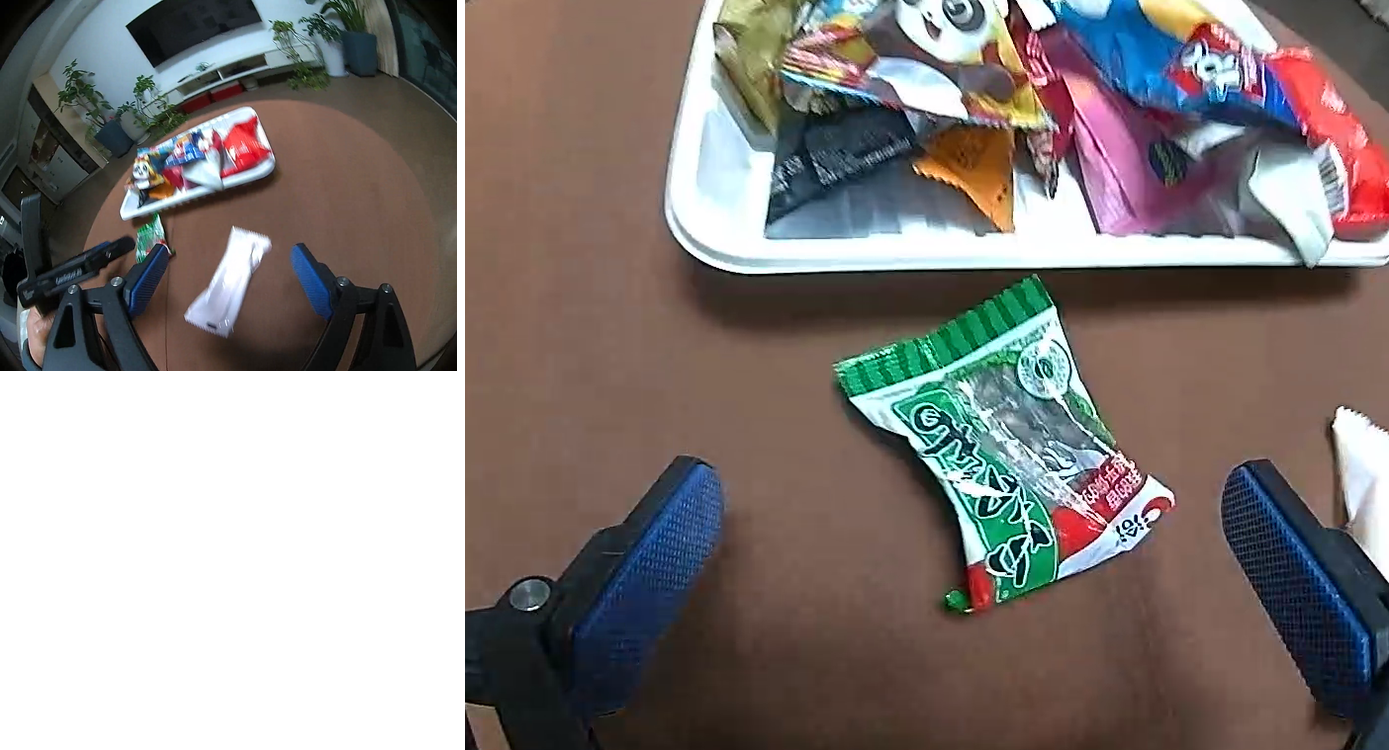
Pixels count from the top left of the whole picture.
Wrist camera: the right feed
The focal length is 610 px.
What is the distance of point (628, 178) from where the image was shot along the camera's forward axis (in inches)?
7.63

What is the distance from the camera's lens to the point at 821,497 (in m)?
0.162

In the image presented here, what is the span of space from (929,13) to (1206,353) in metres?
0.150

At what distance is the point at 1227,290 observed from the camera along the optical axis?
0.219 metres

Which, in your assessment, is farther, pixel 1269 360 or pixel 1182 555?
pixel 1269 360

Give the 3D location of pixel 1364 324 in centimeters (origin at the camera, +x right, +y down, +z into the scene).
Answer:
(20.0, -1.7, 22.8)

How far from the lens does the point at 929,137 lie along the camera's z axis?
0.183m

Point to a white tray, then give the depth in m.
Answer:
(714, 211), 0.165 m

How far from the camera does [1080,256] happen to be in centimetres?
17.7

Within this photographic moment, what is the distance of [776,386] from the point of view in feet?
0.569

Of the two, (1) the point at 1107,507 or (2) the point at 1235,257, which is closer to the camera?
(1) the point at 1107,507

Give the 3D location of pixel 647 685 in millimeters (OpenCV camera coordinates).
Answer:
(-73, 83, 132)

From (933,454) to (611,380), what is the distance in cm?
9.7

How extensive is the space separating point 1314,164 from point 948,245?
0.139 m

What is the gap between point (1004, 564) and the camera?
15.0 centimetres

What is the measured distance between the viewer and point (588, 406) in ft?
0.524

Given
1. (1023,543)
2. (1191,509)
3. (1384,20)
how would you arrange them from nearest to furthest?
(1023,543) < (1191,509) < (1384,20)

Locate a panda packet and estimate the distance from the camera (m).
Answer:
(930, 23), 0.157 m

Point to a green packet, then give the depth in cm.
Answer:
[1005,448], 15.9 cm

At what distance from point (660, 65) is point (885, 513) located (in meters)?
0.205
